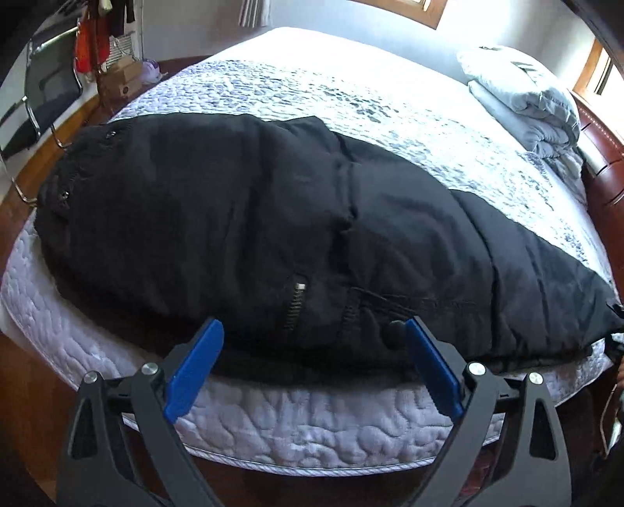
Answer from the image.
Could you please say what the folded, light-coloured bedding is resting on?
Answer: On the bed, near the headboard.
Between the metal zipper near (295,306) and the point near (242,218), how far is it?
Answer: 0.059 m.
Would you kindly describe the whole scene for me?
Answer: A black garment with metal zippers is spread across a bed with a pale, quilted surface, and folded bedding rests near the headboard. A chair and some assorted items stand by the wall in the background. Two dark gripper fingers with blue pads reach in from the bottom of the view.
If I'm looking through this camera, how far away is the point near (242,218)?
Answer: 0.134 m.
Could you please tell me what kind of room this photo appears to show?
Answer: It appears to be a bedroom with a wooden floor.
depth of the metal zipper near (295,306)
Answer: 0.130 m.
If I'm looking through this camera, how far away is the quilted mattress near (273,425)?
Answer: 0.131 m.
